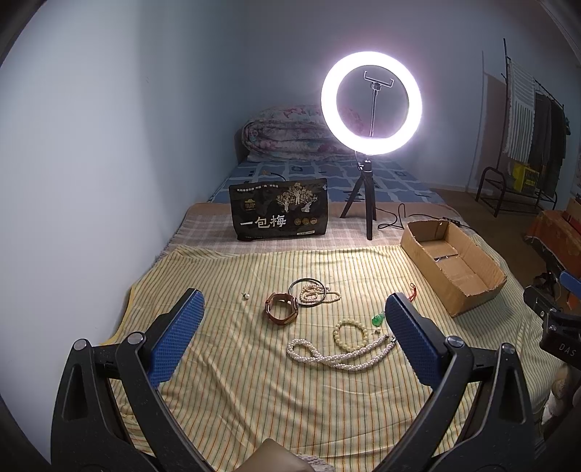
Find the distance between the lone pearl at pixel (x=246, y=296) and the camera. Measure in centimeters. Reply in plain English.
In camera coordinates, the lone pearl at pixel (x=246, y=296) has a depth of 40.0 centimeters.

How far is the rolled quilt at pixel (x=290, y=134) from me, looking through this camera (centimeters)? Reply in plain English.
From the lens, the rolled quilt at pixel (x=290, y=134) is about 120.4 centimeters away.

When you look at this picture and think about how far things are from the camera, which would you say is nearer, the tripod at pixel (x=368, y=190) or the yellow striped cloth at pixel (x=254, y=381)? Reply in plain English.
In this photo, of the tripod at pixel (x=368, y=190) and the yellow striped cloth at pixel (x=254, y=381), the one closer to the camera is the yellow striped cloth.

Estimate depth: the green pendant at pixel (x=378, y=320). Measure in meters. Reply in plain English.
The estimated depth of the green pendant at pixel (x=378, y=320) from the camera is 0.348 meters.

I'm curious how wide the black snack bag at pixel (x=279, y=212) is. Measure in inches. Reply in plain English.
The black snack bag at pixel (x=279, y=212) is approximately 5.7 inches in width.

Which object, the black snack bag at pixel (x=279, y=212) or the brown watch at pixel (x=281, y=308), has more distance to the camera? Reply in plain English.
From the camera's viewpoint, the farther of the black snack bag at pixel (x=279, y=212) and the brown watch at pixel (x=281, y=308) is the black snack bag.

